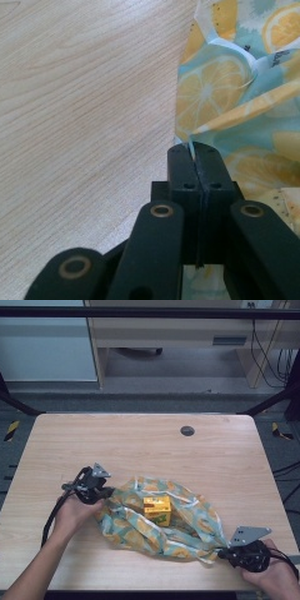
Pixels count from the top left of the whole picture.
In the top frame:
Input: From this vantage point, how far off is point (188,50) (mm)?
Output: 156 millimeters
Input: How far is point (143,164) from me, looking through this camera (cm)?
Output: 13.5 centimeters
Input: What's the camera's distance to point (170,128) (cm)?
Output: 13.9 centimeters
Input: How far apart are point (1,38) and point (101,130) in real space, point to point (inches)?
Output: 3.6 inches
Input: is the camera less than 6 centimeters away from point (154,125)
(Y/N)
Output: N
